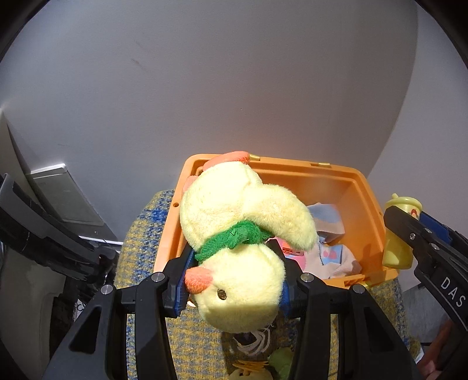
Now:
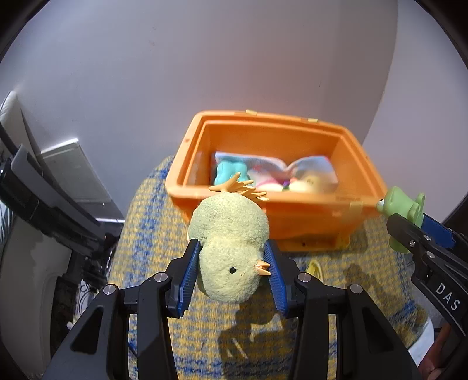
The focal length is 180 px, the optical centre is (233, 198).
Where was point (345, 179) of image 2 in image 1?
[352, 230]
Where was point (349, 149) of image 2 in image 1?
[361, 199]
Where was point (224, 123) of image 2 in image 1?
hidden
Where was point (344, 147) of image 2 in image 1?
[355, 193]
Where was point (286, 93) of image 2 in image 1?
[292, 124]
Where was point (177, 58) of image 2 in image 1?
[166, 82]
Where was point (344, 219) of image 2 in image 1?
hidden
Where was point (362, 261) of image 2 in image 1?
hidden
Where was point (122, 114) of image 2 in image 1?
[108, 142]
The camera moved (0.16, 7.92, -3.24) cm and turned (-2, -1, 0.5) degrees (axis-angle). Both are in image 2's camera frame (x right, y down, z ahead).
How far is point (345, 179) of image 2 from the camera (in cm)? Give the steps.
In image 1: (352, 230)
Lens distortion: too large to triangulate
Depth by eye ~ 27.9 cm
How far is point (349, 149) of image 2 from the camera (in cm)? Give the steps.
In image 1: (361, 199)
Lens distortion: too large to triangulate
Depth by eye ~ 26.5 cm
